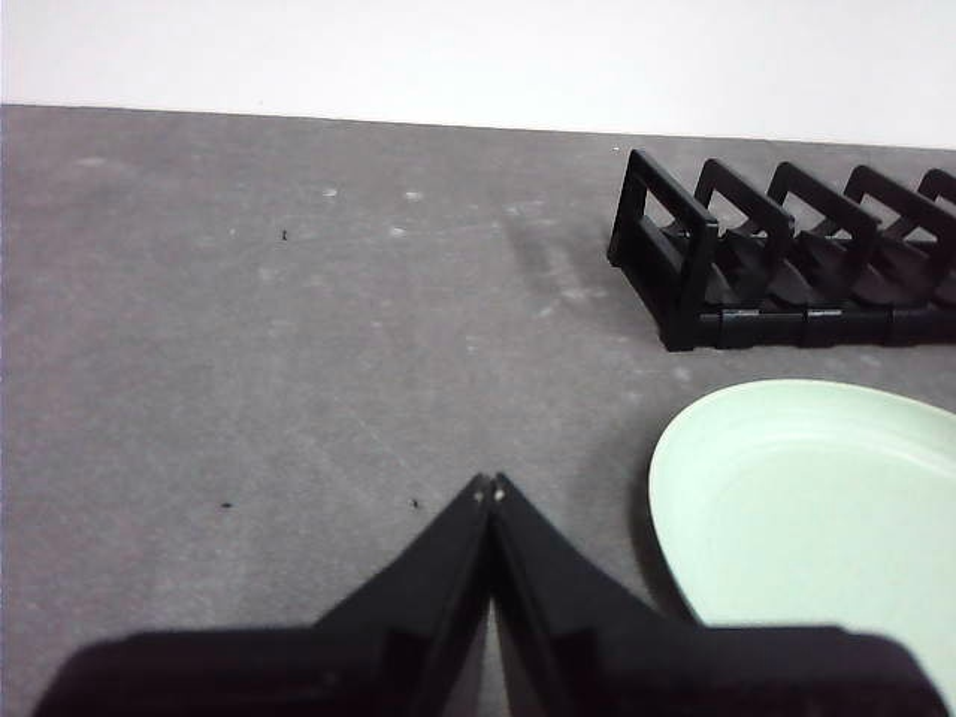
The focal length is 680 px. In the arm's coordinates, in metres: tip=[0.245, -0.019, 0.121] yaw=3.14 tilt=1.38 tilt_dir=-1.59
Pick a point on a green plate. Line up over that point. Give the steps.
Green plate: at (814, 516)
Spot straight below the gripper: below the image
Gap right in the image ≈ 0.148 m
Gap up in the image ≈ 0.120 m
Image right, in the arm's axes = (cos(yaw), sin(yaw)) = (cos(3.14), sin(3.14)) = (-1.000, 0.002)
Image up, in the arm's axes = (-sin(yaw), cos(yaw)) = (-0.002, -1.000)
Move = gap right × image right + gap up × image up = 0.148 × (-1.000, 0.002) + 0.120 × (-0.002, -1.000) = (-0.148, -0.120) m
Goal = tip + move = (0.245, -0.019) + (-0.148, -0.120) = (0.097, -0.139) m
Length of the move = √((-0.148)² + (-0.120)²) = 0.191 m
Lined up before the move (within 0.02 m)? 0.191 ≥ 0.02, so no
